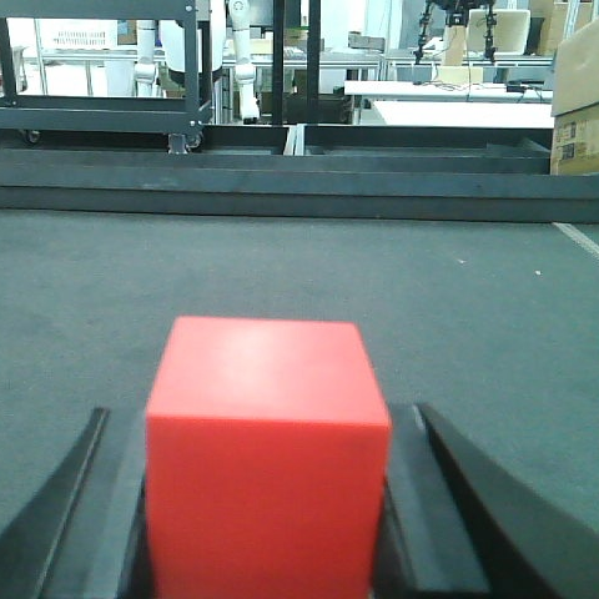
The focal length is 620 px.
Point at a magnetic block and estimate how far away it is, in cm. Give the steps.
Location: (268, 423)
Edge pixels: (147, 457), (386, 457)
Apparent span = 386 - 147 = 239 px
True span ≈ 3.2 cm
Depth = focal length * true span / apparent span = 620 * 3.2 / 239 = 8.3 cm
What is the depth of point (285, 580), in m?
0.09
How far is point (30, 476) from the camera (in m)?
0.45
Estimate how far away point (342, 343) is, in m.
0.10
